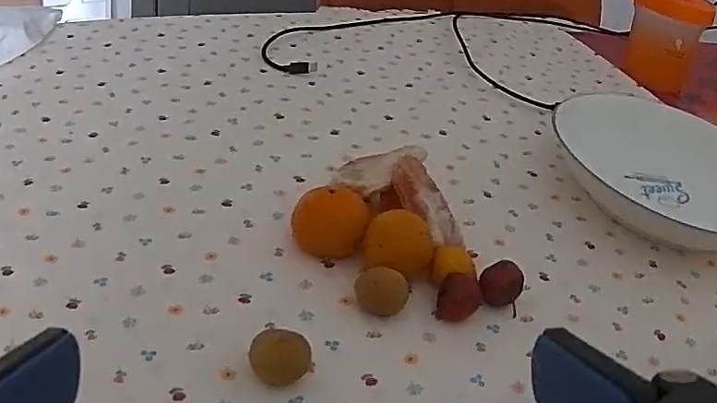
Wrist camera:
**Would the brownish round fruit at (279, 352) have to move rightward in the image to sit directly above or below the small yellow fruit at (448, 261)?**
Yes

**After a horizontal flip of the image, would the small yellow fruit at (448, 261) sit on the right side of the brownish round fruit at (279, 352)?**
No

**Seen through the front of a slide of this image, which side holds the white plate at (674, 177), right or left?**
Right

